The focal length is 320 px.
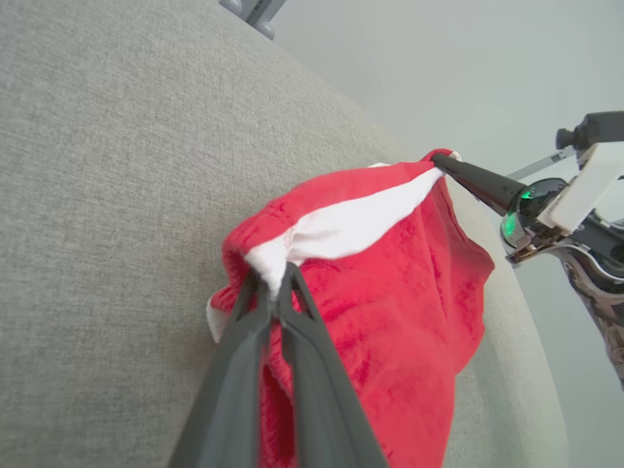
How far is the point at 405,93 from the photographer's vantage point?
80.1 centimetres

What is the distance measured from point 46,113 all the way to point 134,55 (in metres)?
0.066

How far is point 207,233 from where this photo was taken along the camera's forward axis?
0.477ft

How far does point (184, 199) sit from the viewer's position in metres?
0.144

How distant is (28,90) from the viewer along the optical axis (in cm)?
11.2

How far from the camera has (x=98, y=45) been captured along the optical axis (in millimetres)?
145

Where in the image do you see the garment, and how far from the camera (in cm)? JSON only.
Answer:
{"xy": [385, 312], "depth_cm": 18.9}

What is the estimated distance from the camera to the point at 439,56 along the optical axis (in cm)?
72.2

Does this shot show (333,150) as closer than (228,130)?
No

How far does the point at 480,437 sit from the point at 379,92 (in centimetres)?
72.7

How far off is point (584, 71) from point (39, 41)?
1083 mm

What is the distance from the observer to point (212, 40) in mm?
225

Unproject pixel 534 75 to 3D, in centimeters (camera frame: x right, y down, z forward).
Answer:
(53.2, -38.0, 80.7)

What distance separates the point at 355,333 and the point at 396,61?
714 mm

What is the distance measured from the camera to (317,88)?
32.6cm

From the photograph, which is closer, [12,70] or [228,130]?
[12,70]

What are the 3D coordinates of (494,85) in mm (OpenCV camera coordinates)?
(443, -361, 818)

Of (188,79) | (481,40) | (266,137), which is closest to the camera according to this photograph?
(188,79)
